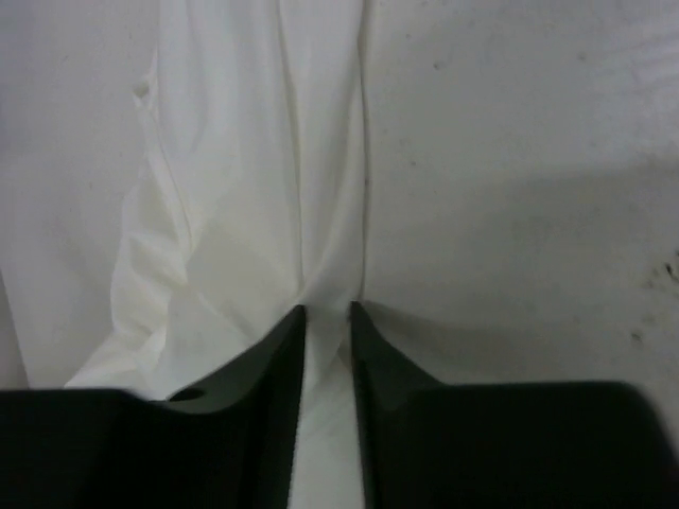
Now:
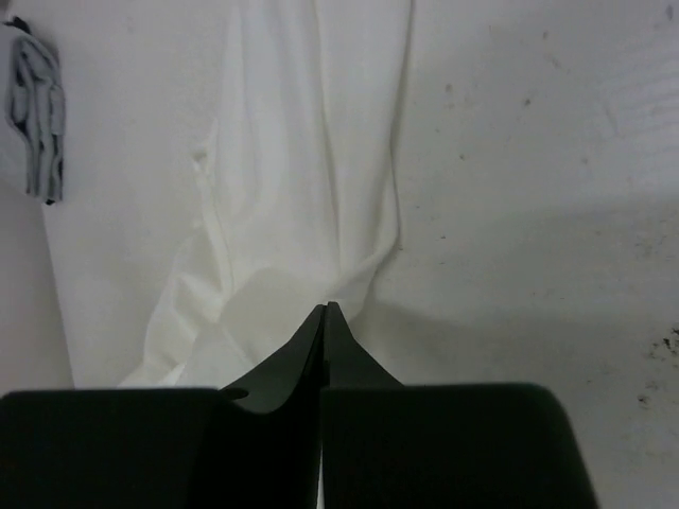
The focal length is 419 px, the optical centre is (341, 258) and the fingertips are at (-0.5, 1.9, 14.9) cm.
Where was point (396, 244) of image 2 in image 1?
[361, 177]
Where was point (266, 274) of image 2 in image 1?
[225, 222]
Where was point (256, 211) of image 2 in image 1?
[202, 148]
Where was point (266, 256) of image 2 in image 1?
[221, 199]
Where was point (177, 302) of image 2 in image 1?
[136, 264]
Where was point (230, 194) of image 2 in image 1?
[175, 130]
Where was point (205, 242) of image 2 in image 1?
[153, 188]
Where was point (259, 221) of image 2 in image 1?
[206, 159]
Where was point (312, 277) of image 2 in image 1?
[273, 228]
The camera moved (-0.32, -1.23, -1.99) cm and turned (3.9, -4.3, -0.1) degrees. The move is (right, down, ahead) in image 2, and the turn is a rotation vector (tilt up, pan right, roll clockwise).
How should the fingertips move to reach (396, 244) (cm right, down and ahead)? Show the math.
Match in image 1: (361, 177)
Lens distortion: small
Without the rotation = (361, 177) rotated by (-3.9, 4.3, 0.1) degrees = (392, 206)
Disparity in y = 206 - 244 = -38 px
Pixels from centre = 206 - 258 = -52 px
Depth = (focal length * move down - pixels from centre * move ahead) / disparity = (419 * (-1.23) - (-52) * (-1.99)) / (-38) = (-515.37 - 103.48) / (-38) = -618.85 / (-38) = 16.3 cm
Right of the camera = (x - centre x) * depth / focal length = (396 - 341) * 16.3 / 419 = 2.1 cm
Down from the camera = (y - centre y) * depth / focal length = (244 - 258) * 16.3 / 419 = -0.5 cm
From the fingertips = (right, down, depth) - fingertips = (2.1, -0.5, 16.3) - (-0.5, 1.9, 14.9) = (2.6, -2.4, 1.4) cm
If I closed now, would that point be between the fingertips? no
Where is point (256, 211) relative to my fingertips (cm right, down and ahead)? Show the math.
Match in image 1: (202, 148)
Lens distortion: small
Without the rotation = (202, 148) rotated by (-3.9, 4.3, 0.1) degrees = (238, 180)
Disparity in y = 180 - 211 = -31 px
Pixels from centre = 180 - 258 = -78 px
Depth = (focal length * move down - pixels from centre * move ahead) / disparity = (419 * (-1.23) - (-78) * (-1.99)) / (-31) = (-515.37 - 155.22) / (-31) = -670.59 / (-31) = 21.6 cm
Right of the camera = (x - centre x) * depth / focal length = (256 - 341) * 21.6 / 419 = -4.4 cm
Down from the camera = (y - centre y) * depth / focal length = (211 - 258) * 21.6 / 419 = -2.4 cm
From the fingertips = (right, down, depth) - fingertips = (-4.4, -2.4, 21.6) - (-0.5, 1.9, 14.9) = (-3.9, -4.3, 6.7) cm
If I closed now, would that point be between the fingertips? no
